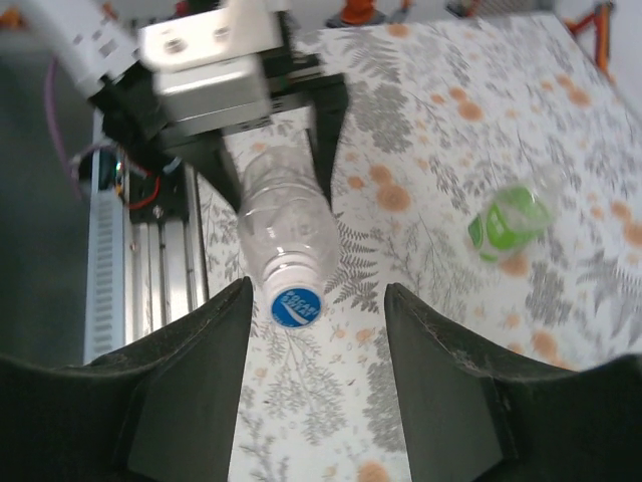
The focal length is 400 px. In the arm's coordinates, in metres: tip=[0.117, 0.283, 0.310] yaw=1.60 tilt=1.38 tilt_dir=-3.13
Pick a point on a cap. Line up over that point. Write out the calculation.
Cap: at (296, 306)
Going straight down, the gripper lands at: (311, 328)
Offset right in the image: about -0.008 m
Offset up in the image: about 0.008 m
Image right, in the arm's axes = (cos(yaw), sin(yaw)) = (cos(1.60), sin(1.60)) = (-0.029, 1.000)
Image up, in the arm's axes = (-sin(yaw), cos(yaw)) = (-1.000, -0.029)
Move = offset right * image right + offset up * image up = -0.008 * (-0.029, 1.000) + 0.008 * (-1.000, -0.029) = (-0.008, -0.008) m
Goal = tip + move = (0.117, 0.283) + (-0.008, -0.008) = (0.109, 0.275) m
Length of the move = sqrt((-0.008)^2 + (-0.008)^2) = 0.011 m
Lined up to begin with (within 0.02 m)? 0.011 < 0.02, so yes
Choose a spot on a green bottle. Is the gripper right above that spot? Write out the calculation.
Green bottle: at (512, 215)
Going straight down, the gripper lands at: (311, 328)
Offset right in the image: about 0.213 m
Offset up in the image: about 0.167 m
Image right, in the arm's axes = (cos(yaw), sin(yaw)) = (cos(1.60), sin(1.60)) = (-0.029, 1.000)
Image up, in the arm's axes = (-sin(yaw), cos(yaw)) = (-1.000, -0.029)
Move = offset right * image right + offset up * image up = 0.213 * (-0.029, 1.000) + 0.167 * (-1.000, -0.029) = (-0.173, 0.208) m
Goal = tip + move = (0.117, 0.283) + (-0.173, 0.208) = (-0.056, 0.491) m
Length of the move = sqrt((-0.173)^2 + 0.208^2) = 0.271 m
Lined up (within 0.02 m)? 0.271 >= 0.02, so no
